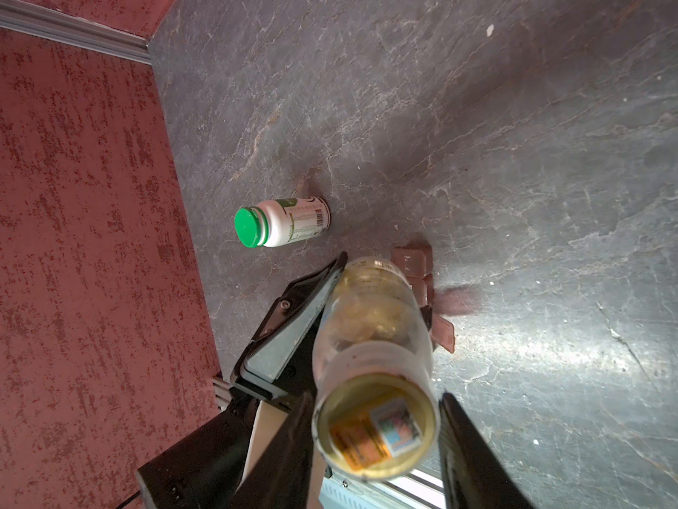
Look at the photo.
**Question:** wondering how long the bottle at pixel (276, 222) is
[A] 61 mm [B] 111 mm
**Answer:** [B]

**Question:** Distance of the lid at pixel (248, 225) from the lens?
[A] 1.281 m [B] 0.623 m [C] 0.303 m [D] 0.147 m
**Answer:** [C]

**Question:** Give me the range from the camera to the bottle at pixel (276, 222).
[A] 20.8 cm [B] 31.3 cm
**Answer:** [B]

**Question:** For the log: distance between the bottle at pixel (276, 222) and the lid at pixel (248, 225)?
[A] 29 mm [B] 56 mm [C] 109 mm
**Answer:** [A]

